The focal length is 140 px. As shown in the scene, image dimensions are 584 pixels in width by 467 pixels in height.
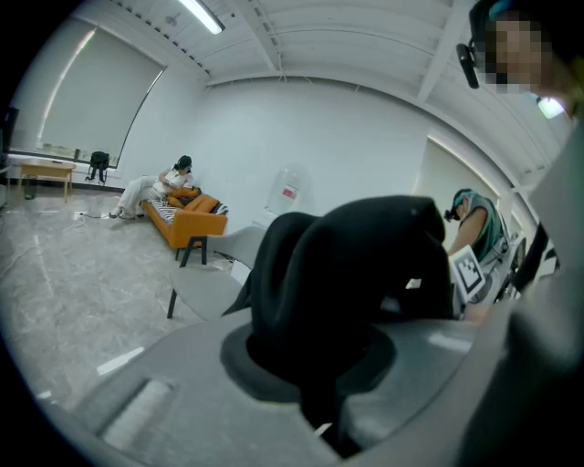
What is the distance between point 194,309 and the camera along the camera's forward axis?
47.2 centimetres

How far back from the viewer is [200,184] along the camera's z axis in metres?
1.795

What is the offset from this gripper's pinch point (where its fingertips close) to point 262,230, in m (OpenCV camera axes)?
(-0.252, -0.069, 0.824)

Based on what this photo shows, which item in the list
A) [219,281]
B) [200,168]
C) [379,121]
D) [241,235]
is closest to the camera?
[219,281]

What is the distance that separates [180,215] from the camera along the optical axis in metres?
1.053

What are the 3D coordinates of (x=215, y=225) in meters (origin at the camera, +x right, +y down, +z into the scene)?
(-0.995, -0.083, 1.530)

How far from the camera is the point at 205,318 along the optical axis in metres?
0.464

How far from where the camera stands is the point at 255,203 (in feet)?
5.033

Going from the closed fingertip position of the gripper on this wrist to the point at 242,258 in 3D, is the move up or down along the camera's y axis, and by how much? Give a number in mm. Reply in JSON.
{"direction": "down", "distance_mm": 124}

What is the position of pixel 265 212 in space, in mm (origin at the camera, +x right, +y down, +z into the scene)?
(-290, -180, 1233)

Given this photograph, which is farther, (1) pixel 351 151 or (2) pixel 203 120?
(2) pixel 203 120

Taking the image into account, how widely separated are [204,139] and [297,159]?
70.91 inches

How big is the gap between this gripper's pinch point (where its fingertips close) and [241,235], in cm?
88.6

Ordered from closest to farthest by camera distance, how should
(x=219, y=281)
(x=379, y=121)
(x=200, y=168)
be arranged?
(x=219, y=281)
(x=379, y=121)
(x=200, y=168)

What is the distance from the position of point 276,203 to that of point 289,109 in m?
1.306

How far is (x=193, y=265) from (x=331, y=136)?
5.548 ft

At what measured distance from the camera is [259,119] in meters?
1.522

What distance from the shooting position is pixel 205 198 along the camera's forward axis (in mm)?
1582

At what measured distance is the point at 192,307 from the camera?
0.474 metres

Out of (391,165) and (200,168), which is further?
(200,168)

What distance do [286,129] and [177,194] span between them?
161.9 centimetres

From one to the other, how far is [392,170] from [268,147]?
139.4 centimetres

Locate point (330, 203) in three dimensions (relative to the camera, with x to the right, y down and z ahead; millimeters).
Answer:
(324, -283, 1317)

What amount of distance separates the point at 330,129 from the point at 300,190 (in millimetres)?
762

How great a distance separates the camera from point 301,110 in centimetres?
135.9

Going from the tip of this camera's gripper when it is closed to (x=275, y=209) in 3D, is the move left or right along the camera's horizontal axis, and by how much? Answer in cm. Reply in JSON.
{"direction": "left", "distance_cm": 22.0}

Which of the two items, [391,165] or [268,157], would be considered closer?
[391,165]
